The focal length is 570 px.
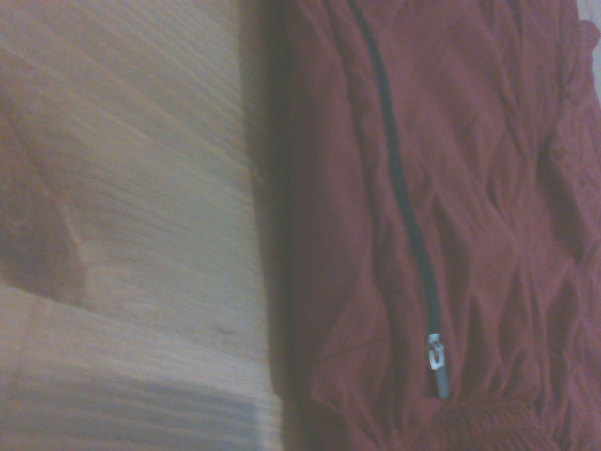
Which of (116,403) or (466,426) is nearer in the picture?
(116,403)

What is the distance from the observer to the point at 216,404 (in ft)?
0.496

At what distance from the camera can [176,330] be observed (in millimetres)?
145

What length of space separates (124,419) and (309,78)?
11.5 centimetres

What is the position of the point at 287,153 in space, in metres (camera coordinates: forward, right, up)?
(0.189, -0.003, 0.026)

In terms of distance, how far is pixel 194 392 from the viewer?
0.147 m

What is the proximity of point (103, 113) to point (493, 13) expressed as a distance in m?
0.270

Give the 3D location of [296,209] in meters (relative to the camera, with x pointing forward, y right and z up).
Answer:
(0.180, 0.000, 0.007)

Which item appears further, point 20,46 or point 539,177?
point 539,177

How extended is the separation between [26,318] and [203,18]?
0.099m

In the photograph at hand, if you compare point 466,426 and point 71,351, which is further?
point 466,426

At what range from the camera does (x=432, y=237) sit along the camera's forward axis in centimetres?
21.0

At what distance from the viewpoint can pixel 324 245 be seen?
174mm

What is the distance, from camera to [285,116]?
19.0 centimetres

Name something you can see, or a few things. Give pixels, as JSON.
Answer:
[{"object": "pocket zip", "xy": [401, 200]}]

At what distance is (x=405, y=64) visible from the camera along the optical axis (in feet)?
0.815

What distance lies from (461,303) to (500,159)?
119mm

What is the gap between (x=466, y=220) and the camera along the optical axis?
22.7cm
